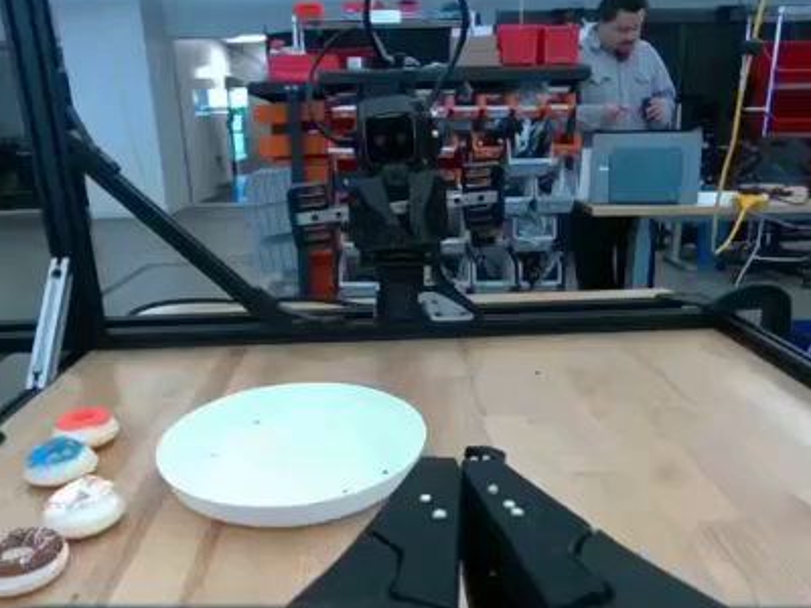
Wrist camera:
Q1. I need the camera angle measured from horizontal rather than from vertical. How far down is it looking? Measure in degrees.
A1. 16°

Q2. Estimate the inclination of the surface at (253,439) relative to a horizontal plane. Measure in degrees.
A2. 5°

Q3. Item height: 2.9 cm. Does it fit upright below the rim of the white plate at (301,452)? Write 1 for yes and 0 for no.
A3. 0

